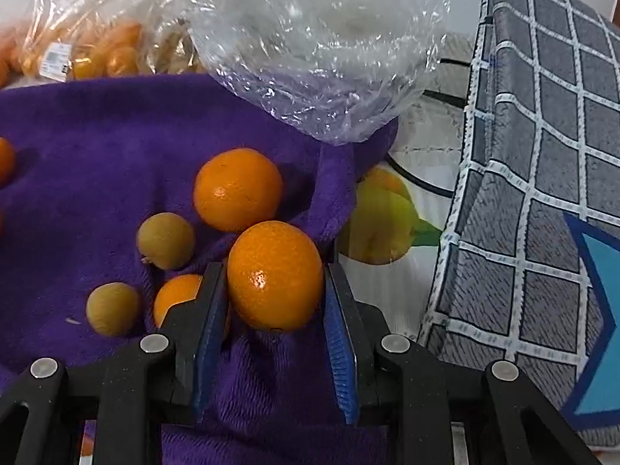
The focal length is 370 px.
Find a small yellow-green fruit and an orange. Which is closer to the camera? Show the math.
Small yellow-green fruit: pixel (112, 306), depth: about 14.3 cm
Orange: pixel (275, 270), depth: about 10.4 cm
Compare the depths: 10.4 < 14.3
Closer: orange
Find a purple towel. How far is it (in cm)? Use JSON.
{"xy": [109, 154], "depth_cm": 23.5}
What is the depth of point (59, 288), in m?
0.168
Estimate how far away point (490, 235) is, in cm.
15.4
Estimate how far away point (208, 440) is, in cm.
9.6
